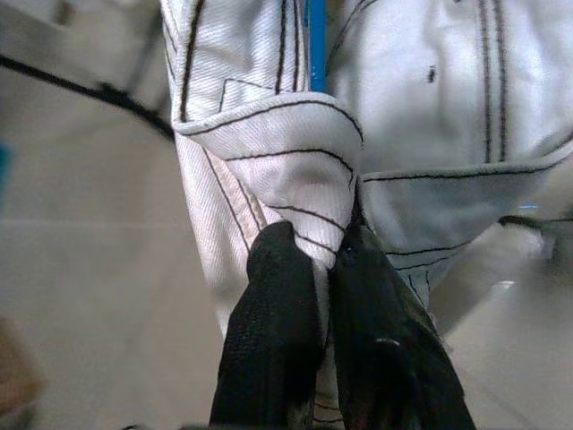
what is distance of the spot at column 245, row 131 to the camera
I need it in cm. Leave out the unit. 7.2
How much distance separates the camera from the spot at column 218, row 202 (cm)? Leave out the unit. 9.8
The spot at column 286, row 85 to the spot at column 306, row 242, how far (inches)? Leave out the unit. 1.5
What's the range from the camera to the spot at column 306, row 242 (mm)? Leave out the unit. 75
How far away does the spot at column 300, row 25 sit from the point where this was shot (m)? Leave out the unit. 0.082
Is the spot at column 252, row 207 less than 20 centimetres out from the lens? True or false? true
